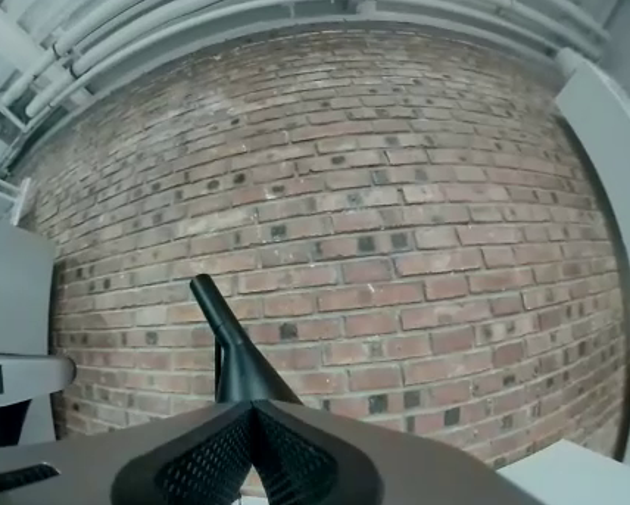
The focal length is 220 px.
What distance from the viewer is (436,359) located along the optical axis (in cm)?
45.3

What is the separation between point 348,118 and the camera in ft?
2.160

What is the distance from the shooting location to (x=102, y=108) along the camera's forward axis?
0.778 m

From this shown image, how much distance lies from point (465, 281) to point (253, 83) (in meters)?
0.915

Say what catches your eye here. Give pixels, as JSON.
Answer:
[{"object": "lamp", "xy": [233, 345]}]

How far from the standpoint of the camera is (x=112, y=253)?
1.682 feet

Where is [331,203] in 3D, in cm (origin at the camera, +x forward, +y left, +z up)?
(56.2, -4.3, 12.0)

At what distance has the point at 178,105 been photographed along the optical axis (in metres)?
0.709

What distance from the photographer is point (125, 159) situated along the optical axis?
0.631 meters

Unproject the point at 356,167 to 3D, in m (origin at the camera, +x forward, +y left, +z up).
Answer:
(0.600, -0.115, 0.226)

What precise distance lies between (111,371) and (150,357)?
166 mm

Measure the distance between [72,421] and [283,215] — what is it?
3.190 ft

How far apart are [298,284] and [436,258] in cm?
33.4

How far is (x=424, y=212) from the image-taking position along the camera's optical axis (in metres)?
0.561

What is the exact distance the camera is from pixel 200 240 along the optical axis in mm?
527

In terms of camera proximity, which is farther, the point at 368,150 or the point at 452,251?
the point at 368,150

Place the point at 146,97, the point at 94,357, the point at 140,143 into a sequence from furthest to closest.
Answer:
the point at 146,97 > the point at 140,143 > the point at 94,357

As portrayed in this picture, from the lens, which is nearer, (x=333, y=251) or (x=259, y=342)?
(x=259, y=342)
